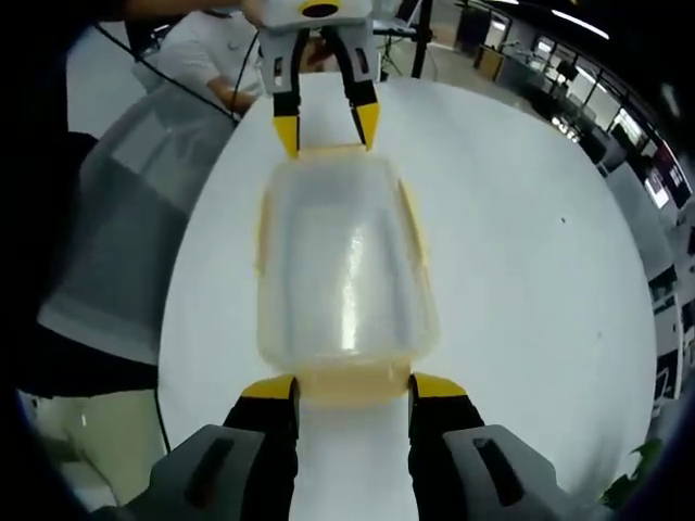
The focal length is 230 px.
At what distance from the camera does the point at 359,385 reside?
121mm

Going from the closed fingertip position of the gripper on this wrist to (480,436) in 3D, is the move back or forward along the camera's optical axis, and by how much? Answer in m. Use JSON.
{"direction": "back", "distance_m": 0.079}

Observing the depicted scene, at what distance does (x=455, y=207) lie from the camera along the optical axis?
0.26m

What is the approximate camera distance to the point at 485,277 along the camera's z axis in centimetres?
22.7

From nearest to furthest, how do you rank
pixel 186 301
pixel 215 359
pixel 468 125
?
pixel 215 359, pixel 186 301, pixel 468 125

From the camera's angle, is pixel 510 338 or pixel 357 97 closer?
pixel 357 97

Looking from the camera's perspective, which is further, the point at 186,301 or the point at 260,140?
the point at 260,140

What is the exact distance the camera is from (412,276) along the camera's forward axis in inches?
7.90

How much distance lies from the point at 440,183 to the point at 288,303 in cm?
24.4

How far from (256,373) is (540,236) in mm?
404

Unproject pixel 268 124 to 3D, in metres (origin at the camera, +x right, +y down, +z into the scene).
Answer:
(-0.146, -0.255, 0.336)

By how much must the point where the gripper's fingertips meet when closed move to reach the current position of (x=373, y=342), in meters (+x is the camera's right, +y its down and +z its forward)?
(0.006, 0.003, 0.044)

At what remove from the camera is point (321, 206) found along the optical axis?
0.23 metres

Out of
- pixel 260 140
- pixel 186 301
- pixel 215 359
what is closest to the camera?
pixel 215 359

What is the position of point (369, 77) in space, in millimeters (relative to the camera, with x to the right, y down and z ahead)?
(17, -162, 147)

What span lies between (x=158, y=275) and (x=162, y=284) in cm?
1.4

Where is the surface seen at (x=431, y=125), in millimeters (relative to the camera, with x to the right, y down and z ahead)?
(150, -261, 347)

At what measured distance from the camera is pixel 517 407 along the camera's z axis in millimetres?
165

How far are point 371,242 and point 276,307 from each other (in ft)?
0.34

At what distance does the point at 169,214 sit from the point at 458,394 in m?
0.36

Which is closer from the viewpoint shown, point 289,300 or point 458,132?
point 289,300

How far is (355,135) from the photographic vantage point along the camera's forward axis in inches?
12.49

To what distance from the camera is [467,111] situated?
0.40 meters

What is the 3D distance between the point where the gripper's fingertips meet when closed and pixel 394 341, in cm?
5.2

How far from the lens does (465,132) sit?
349 millimetres

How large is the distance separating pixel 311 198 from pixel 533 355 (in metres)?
0.31

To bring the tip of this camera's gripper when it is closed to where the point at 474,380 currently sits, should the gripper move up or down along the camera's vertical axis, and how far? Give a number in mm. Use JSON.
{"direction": "down", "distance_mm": 56}
